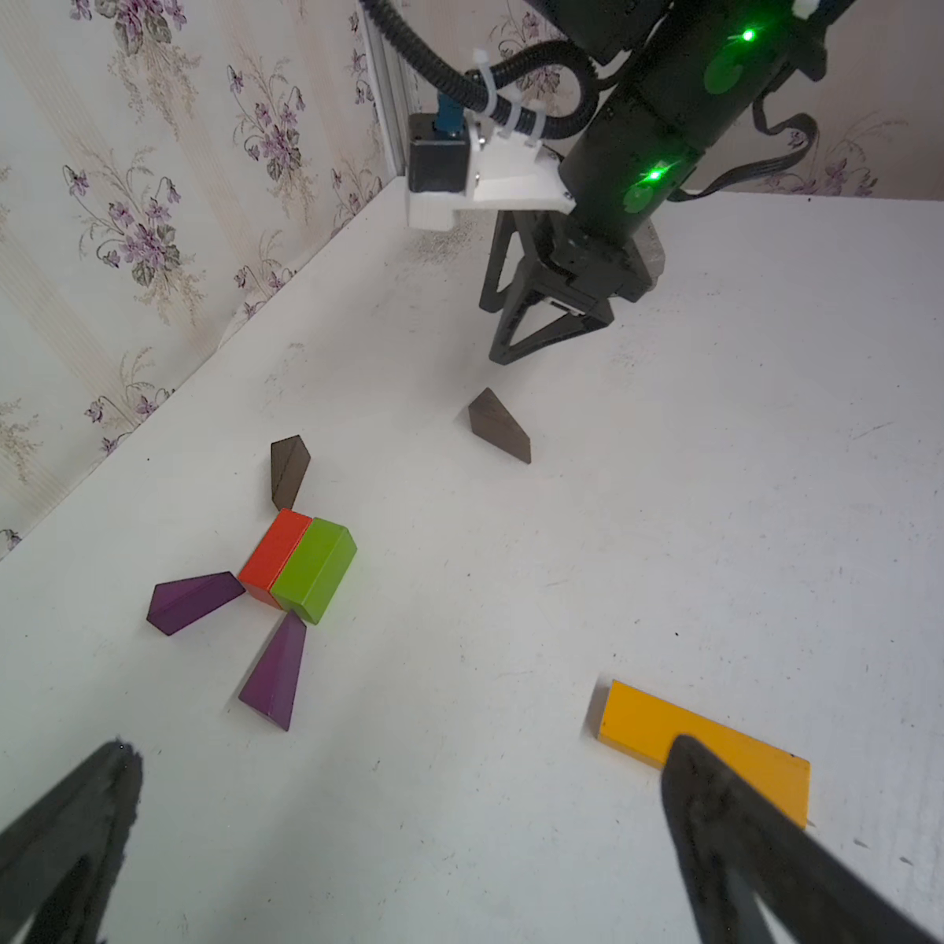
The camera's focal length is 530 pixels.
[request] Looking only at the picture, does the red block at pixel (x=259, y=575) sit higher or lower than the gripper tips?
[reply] In the picture, the red block at pixel (x=259, y=575) appears higher than the gripper tips.
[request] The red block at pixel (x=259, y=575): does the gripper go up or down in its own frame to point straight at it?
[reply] Move down.
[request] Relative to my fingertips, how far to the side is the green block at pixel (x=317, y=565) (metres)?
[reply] Something like 0.056m to the left.
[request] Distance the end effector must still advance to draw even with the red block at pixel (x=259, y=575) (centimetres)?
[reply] Approx. 23.3cm.
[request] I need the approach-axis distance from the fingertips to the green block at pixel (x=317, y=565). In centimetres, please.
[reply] 23.3cm forward.
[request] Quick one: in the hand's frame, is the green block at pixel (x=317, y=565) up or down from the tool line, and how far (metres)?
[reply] Move 0.134m down.
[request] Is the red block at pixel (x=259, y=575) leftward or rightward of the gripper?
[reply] Left, as far as I can tell.
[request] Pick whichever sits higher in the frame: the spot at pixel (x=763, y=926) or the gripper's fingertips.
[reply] In the frame, the gripper's fingertips appear higher than the spot at pixel (x=763, y=926).
